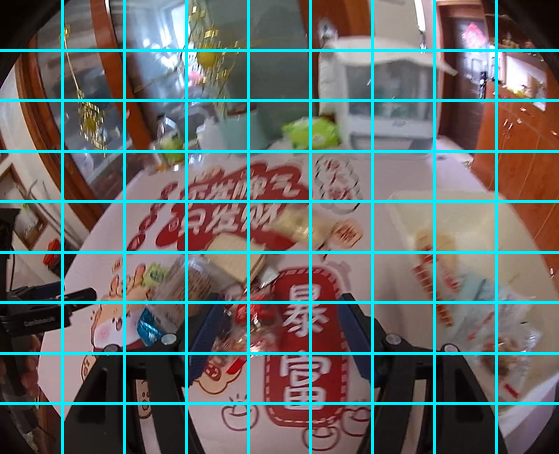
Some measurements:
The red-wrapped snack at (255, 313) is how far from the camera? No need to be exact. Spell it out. Two hundred nineteen millimetres.
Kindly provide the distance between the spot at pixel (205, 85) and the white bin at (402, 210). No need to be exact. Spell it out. Six hundred nine millimetres.
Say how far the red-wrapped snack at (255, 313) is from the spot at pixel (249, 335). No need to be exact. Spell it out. Twenty-six millimetres.
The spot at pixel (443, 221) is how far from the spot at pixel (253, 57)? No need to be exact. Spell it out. Five hundred ninety-eight millimetres.
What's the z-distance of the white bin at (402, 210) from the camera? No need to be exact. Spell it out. Two hundred forty-one millimetres.
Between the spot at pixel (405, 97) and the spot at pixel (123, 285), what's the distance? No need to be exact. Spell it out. Six hundred eighty-four millimetres.
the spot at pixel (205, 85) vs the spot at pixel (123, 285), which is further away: The spot at pixel (205, 85).
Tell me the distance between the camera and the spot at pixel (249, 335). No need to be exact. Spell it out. Two hundred eleven millimetres.
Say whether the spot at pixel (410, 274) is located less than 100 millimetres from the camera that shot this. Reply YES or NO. NO.
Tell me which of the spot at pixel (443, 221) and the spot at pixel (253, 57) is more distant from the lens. The spot at pixel (253, 57).
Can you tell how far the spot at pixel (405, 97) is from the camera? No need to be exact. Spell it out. Three hundred twenty-five millimetres.
